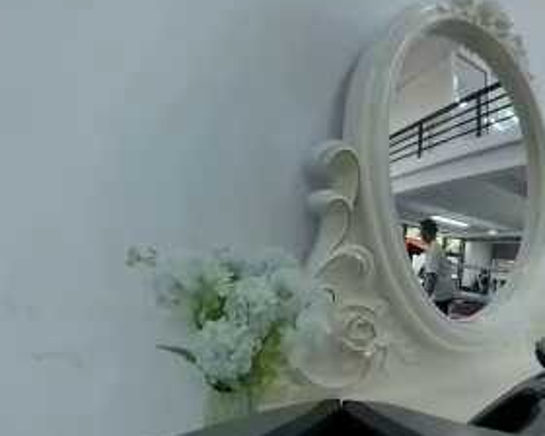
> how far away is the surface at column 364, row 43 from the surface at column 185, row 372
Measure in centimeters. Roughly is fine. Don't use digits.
fifty-four centimetres
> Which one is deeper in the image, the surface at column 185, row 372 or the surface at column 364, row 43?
the surface at column 364, row 43
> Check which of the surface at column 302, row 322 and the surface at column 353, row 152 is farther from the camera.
the surface at column 353, row 152
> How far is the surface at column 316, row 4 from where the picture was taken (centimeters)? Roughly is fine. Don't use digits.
forty-one centimetres
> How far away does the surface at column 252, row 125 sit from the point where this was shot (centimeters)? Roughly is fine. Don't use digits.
thirty-nine centimetres
